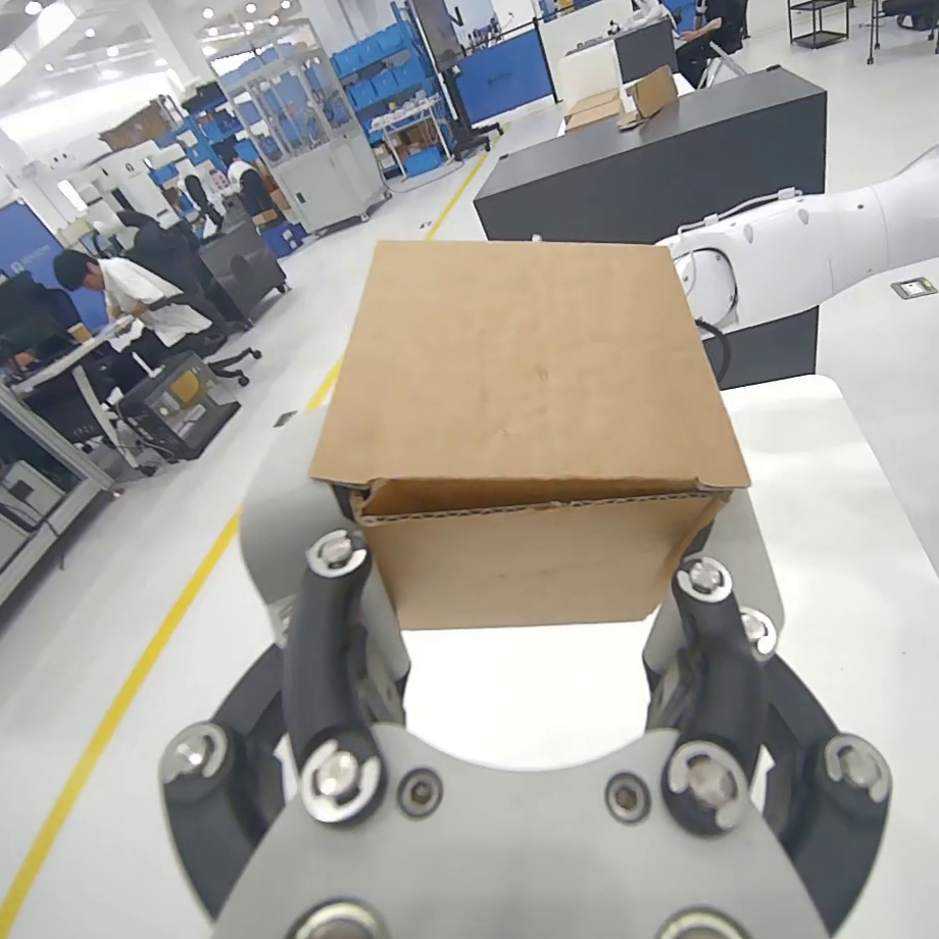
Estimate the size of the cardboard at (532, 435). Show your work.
Physical size ~ 8.3 cm
Edge pixels: (322, 435), (733, 435)
Size in the image = 733 - 322 = 411 px
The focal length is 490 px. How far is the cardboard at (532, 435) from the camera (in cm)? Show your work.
Depth = focal length * physical size / size in the image = 490 * 8.3 / 411 = 9.9 cm
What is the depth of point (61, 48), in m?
5.201
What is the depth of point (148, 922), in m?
1.035
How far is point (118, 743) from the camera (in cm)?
145.4
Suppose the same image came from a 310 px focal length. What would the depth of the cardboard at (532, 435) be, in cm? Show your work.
Depth = focal length * physical size / size in the image = 310 * 8.3 / 411 = 6.3 cm
